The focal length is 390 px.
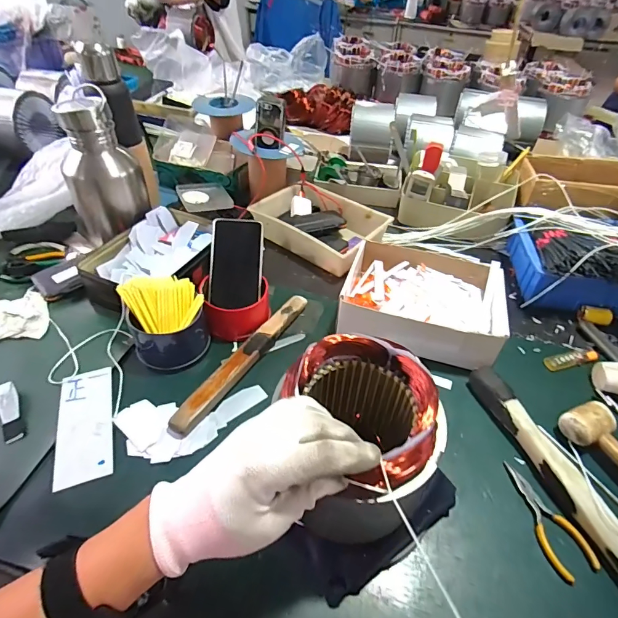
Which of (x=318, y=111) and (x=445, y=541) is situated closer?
(x=445, y=541)

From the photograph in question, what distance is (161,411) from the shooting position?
0.507 m

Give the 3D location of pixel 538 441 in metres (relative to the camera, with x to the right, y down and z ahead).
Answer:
(0.278, 0.160, 0.455)

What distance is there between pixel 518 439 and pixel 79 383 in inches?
22.50

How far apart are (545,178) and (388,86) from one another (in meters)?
0.794

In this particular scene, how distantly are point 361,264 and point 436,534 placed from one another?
0.417 metres

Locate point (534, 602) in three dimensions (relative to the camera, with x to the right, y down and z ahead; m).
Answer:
(0.224, 0.289, 0.376)

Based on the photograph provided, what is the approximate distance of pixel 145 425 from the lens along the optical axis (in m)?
0.494

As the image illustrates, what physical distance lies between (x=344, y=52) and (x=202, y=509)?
1563mm

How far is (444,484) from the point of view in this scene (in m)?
0.434

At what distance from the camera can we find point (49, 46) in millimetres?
1227

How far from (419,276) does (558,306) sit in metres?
0.262

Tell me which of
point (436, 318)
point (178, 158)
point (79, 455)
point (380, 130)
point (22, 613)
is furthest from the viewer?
point (380, 130)

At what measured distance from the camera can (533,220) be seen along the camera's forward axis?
0.700 meters

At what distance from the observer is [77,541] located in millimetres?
285

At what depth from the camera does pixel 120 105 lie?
28.68 inches

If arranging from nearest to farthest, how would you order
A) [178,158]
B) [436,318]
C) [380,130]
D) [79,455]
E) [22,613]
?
1. [22,613]
2. [79,455]
3. [436,318]
4. [178,158]
5. [380,130]

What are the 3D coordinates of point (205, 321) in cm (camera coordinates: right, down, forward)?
(-14.9, 1.6, 57.8)

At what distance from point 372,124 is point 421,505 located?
0.898m

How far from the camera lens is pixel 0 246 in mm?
739

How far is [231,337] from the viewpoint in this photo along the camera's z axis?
596 millimetres

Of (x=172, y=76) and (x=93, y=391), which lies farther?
(x=172, y=76)

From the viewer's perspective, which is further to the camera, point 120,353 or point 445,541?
point 120,353
